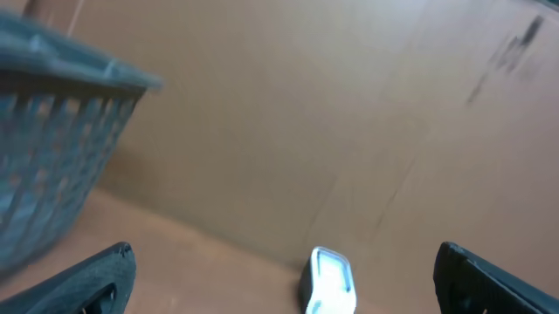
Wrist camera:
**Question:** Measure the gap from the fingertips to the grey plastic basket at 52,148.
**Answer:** The gap is 26.5 cm.

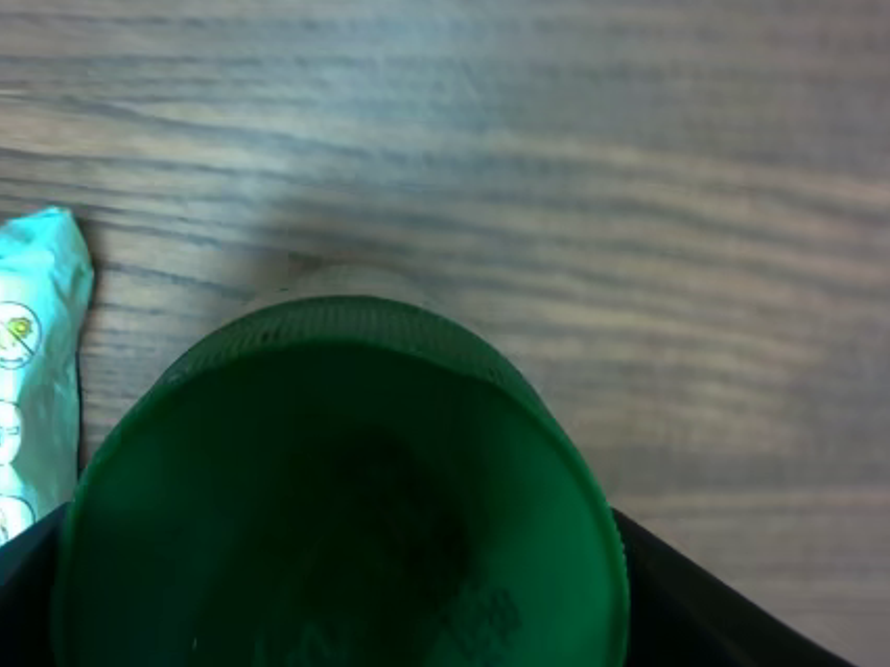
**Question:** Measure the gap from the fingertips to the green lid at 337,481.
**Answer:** The gap is 2.8 cm.

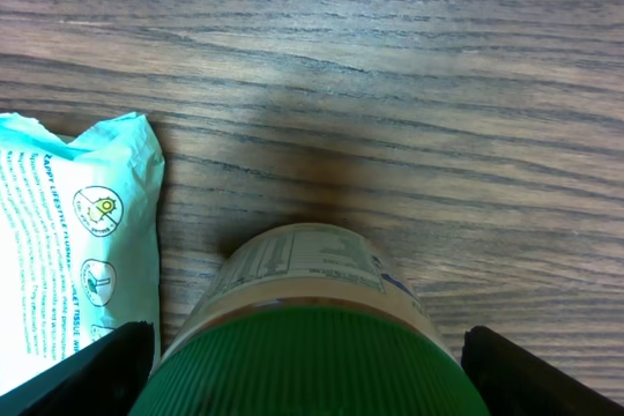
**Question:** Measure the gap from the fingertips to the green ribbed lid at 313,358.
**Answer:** The gap is 3.5 cm.

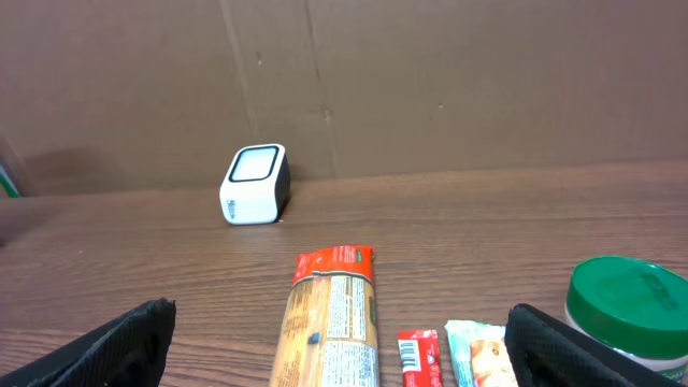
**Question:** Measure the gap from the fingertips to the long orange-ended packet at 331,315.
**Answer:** The gap is 21.6 cm.

